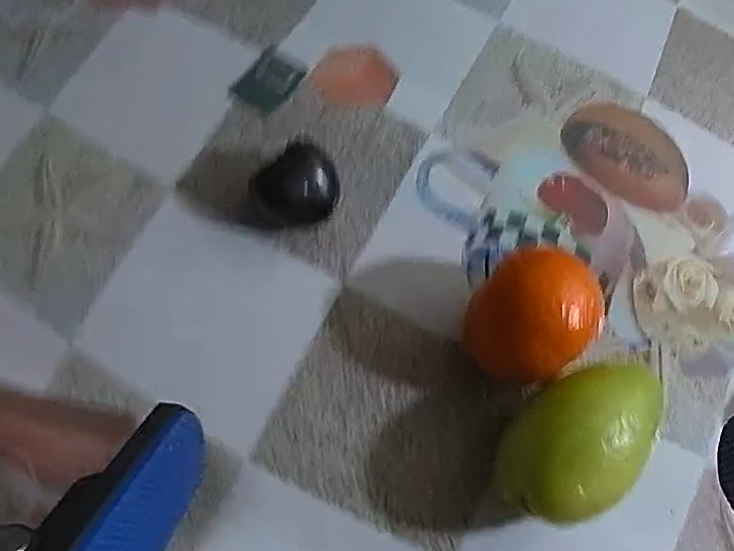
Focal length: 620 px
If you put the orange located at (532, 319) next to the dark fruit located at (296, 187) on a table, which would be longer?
orange
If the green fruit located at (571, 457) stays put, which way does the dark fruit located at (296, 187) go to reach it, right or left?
right
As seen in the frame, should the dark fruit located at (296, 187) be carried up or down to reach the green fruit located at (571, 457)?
down
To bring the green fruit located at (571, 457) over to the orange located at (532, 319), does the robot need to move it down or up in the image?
up
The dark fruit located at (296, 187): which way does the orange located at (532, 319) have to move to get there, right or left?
left
